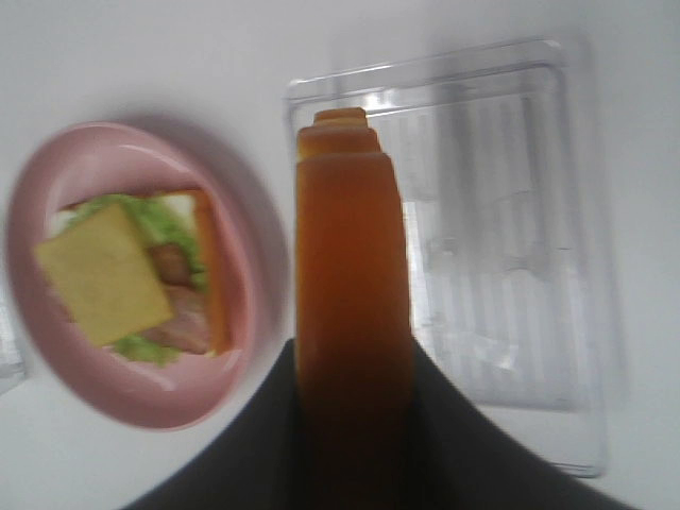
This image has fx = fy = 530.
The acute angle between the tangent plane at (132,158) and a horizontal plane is 12°.
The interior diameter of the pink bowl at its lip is 19.1 centimetres.
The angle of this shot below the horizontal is 66°.
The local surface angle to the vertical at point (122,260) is 85°.
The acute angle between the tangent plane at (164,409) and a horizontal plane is 51°.
